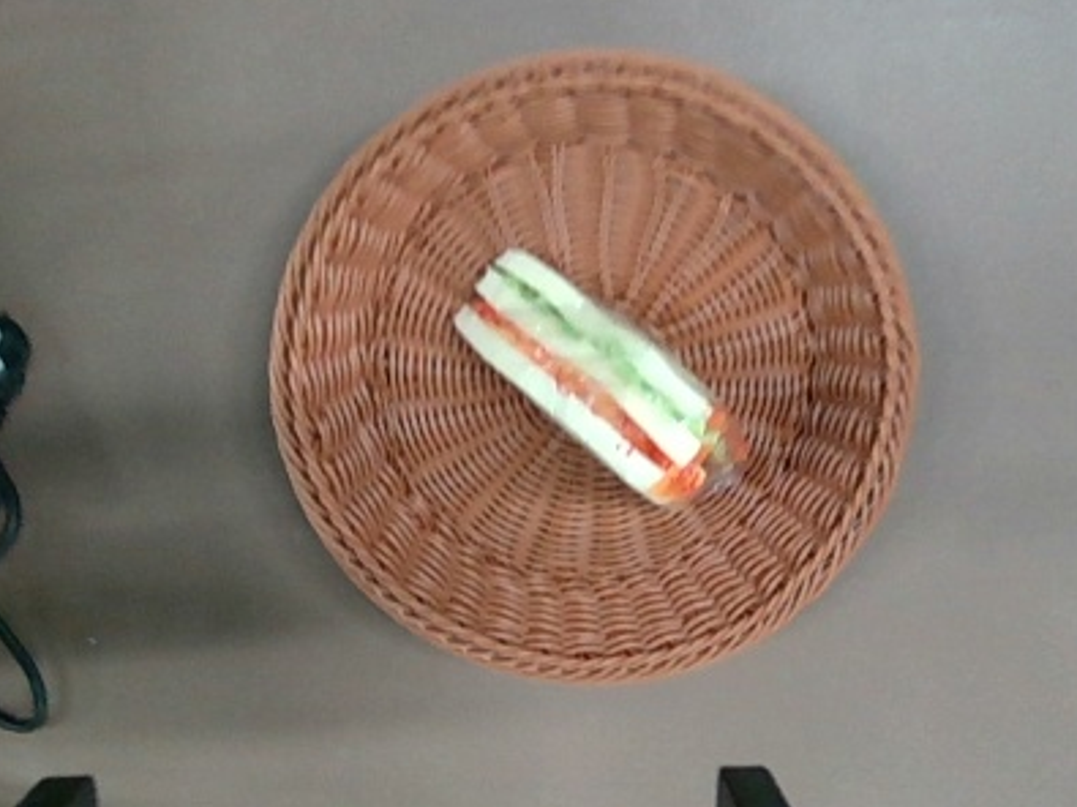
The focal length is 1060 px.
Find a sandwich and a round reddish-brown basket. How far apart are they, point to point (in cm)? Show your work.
Sandwich: at (595, 377), depth ≈ 43.9 cm
Round reddish-brown basket: at (404, 500), depth ≈ 53.4 cm
Offset across the image ≈ 10.8 cm
Depth offset = 53.4 - 43.9 = 9.5 cm
Total distance = √(offset across the image² + depth offset²) = √(10.8² + 9.5²) = 14.4 cm
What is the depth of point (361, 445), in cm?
52.2
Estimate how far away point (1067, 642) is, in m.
0.574
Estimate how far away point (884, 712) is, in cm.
58.5
